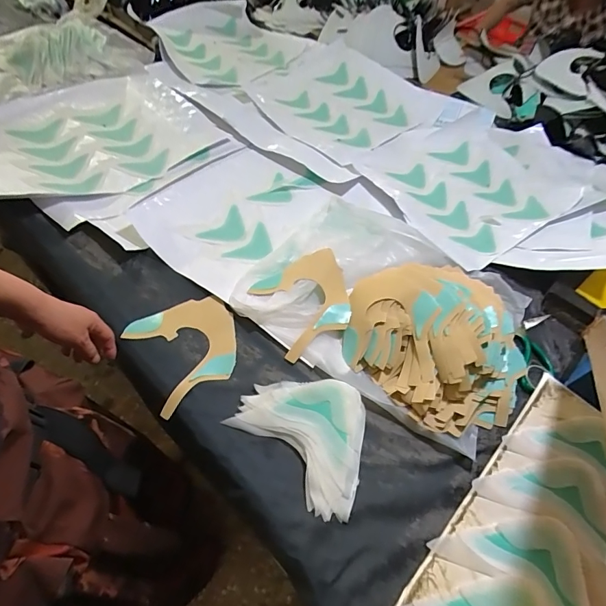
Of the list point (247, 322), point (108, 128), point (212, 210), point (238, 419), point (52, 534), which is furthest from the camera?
point (108, 128)

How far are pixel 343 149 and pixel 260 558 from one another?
3.777 ft

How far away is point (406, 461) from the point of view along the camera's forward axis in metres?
0.584

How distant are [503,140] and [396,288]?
661 millimetres

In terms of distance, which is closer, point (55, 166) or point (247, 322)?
point (247, 322)

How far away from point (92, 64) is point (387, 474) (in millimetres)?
1256

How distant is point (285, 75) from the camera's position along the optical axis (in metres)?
1.230

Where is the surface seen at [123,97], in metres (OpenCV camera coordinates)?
(-0.468, -0.537, 1.045)

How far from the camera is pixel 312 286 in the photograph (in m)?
0.709

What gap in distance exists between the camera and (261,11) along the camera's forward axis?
4.982 ft

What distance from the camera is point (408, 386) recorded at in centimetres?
62.2

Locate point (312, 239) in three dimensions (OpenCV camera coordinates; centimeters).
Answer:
(2.0, -12.9, 81.4)

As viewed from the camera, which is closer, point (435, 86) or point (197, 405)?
point (197, 405)

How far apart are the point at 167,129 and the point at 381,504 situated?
0.960m

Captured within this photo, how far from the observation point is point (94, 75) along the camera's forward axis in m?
1.099

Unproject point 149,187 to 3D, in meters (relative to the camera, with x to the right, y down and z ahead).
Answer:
(-0.340, -0.255, 0.886)

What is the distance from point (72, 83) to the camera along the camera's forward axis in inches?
42.81

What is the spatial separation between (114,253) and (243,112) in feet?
1.769

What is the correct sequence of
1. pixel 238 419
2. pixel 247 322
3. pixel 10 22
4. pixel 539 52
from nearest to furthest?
pixel 238 419, pixel 247 322, pixel 539 52, pixel 10 22

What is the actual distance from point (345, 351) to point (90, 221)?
1.818ft

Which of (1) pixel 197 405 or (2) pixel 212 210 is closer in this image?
(1) pixel 197 405

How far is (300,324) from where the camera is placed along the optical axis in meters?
0.680

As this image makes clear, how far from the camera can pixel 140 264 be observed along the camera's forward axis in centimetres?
75.5
